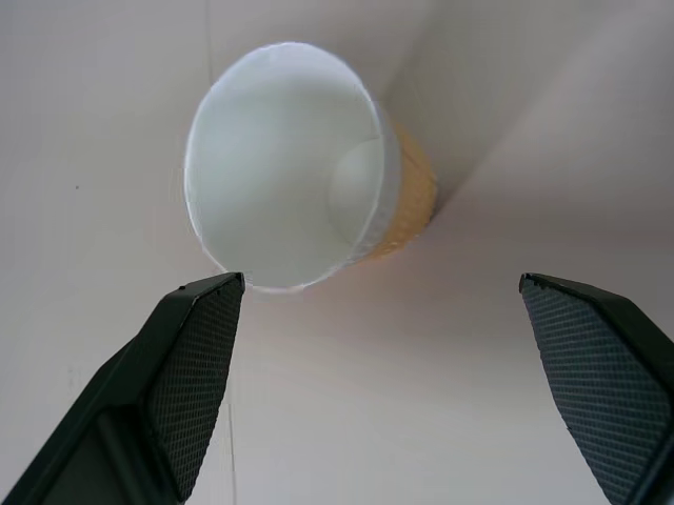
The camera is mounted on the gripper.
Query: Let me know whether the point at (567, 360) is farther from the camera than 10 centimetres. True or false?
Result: false
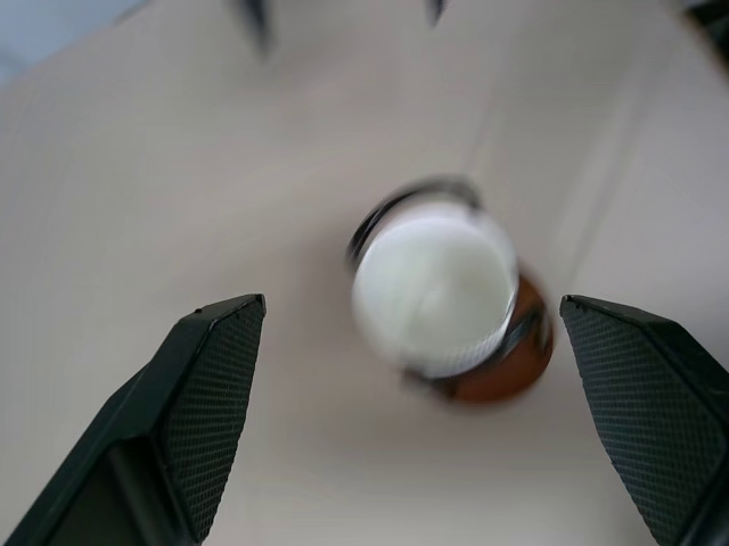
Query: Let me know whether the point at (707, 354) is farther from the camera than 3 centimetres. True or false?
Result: true
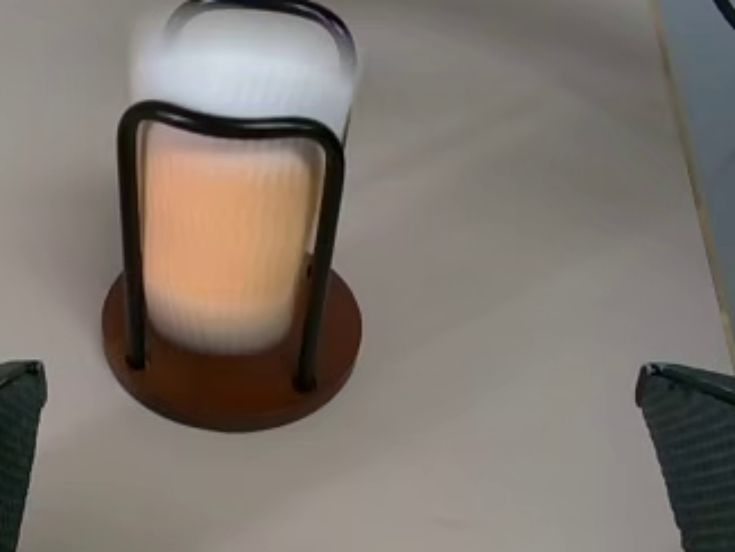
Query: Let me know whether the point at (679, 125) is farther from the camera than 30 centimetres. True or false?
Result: true
